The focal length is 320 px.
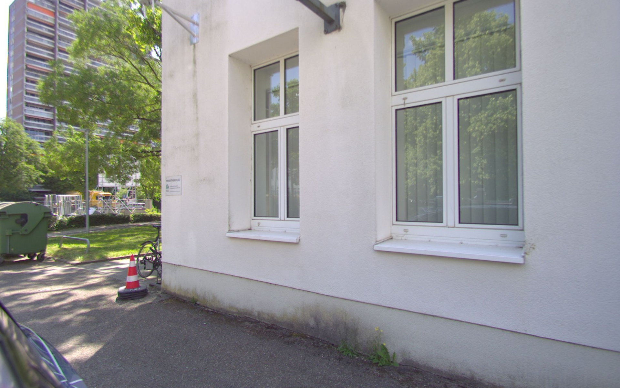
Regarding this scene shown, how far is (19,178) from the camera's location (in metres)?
41.2

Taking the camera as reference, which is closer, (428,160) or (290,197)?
(428,160)

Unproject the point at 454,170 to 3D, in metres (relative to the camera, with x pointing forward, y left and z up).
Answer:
(2.94, -1.36, 0.20)

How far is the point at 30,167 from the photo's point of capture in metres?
42.0

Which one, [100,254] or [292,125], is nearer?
[292,125]

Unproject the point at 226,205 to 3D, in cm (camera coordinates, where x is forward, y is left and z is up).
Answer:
(412, 101, -15)

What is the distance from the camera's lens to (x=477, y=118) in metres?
3.17

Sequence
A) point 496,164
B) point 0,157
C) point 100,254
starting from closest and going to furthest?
1. point 496,164
2. point 100,254
3. point 0,157

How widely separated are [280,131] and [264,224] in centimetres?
121

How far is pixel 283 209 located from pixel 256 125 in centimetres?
124

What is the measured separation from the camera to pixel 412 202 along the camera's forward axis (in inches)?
137

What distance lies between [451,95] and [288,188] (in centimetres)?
247

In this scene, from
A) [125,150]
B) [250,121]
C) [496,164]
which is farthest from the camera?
[125,150]

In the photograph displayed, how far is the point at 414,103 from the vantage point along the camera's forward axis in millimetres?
3152

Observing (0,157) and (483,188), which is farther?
(0,157)

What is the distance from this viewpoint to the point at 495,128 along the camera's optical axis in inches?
126

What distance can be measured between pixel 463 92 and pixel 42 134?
319 feet

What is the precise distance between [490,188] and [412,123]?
101 centimetres

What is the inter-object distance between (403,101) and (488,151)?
0.98m

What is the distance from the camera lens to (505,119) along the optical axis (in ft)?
10.4

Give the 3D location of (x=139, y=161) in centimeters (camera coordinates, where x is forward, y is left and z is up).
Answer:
(2258, 1164, 216)

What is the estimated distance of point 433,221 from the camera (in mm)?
3492

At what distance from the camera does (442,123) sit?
350 cm
